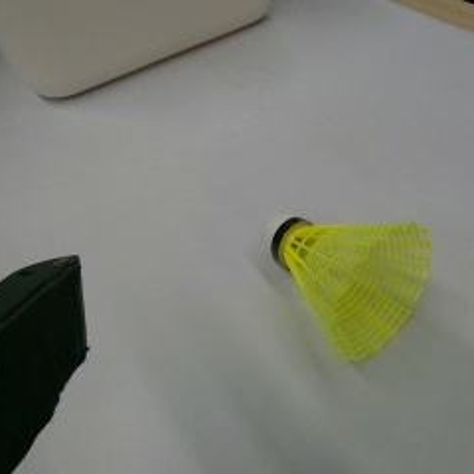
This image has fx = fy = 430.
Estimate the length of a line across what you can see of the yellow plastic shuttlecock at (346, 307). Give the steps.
Actual size ≈ 6.0 cm
Endpoints: (344, 358), (351, 226)
Size in the image = √((351 - 344)² + (358 - 226)²) = 132 px
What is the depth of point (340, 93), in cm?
33.0
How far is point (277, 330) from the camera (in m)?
0.205
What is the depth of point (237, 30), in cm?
41.0
